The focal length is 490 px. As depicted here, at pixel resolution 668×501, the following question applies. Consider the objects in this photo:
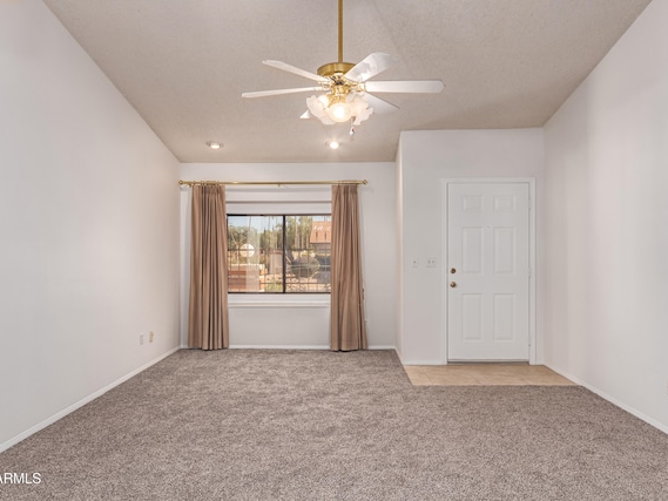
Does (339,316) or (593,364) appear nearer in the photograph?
(593,364)

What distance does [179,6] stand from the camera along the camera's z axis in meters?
3.48

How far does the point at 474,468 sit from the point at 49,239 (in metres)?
3.11

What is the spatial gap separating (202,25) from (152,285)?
278cm

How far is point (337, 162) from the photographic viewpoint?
20.6 feet

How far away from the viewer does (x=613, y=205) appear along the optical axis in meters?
3.85

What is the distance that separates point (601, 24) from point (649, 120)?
0.85 meters

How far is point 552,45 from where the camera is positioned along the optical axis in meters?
3.88

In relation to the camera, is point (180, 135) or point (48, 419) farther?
point (180, 135)

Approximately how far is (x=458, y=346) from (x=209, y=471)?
3.36 meters

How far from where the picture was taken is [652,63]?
338 cm

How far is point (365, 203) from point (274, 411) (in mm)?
3319

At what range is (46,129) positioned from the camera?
3.37 metres

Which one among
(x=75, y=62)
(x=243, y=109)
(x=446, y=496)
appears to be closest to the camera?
(x=446, y=496)

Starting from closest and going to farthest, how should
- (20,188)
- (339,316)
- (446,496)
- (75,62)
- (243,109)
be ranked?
1. (446,496)
2. (20,188)
3. (75,62)
4. (243,109)
5. (339,316)

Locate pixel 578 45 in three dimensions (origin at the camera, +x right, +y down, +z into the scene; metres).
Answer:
(1.95, -1.64, 3.87)

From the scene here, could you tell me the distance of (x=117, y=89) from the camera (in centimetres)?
444

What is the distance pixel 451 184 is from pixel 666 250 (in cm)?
236

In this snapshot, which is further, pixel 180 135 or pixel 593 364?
pixel 180 135

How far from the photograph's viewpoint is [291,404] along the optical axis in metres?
3.78

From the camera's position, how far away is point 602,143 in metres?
4.03

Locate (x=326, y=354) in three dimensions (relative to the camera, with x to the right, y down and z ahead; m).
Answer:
(-0.08, 1.25, 5.80)

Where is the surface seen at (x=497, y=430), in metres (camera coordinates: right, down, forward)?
(1.07, 1.17, 3.18)
